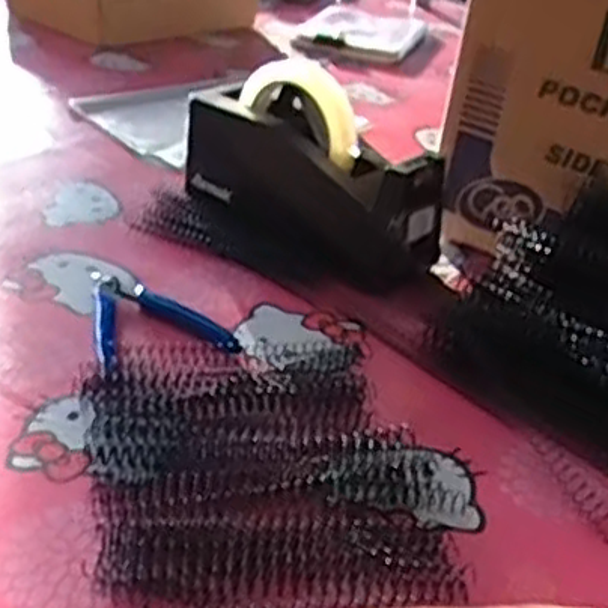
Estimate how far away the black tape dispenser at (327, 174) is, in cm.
68.1
